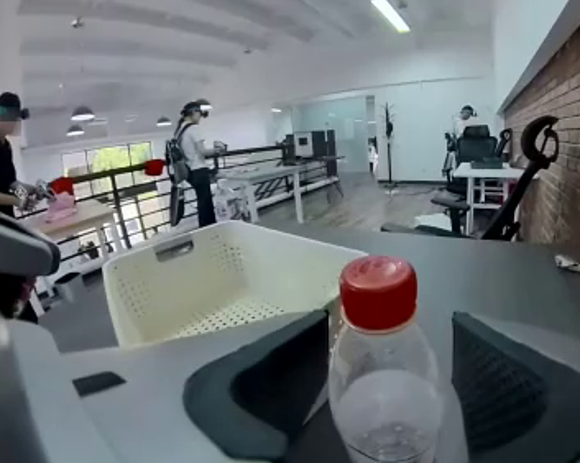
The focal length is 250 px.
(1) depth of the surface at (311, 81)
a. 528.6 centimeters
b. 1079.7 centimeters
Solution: a.
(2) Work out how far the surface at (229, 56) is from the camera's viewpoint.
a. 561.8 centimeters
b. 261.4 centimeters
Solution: a.
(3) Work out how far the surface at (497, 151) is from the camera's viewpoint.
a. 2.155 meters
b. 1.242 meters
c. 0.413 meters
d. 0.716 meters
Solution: a.
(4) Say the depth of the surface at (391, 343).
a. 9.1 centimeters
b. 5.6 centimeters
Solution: a.
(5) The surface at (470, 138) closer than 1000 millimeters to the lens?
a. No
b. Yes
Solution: a.
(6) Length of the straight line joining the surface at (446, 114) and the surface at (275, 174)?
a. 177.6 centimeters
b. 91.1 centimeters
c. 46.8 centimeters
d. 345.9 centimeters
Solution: d.
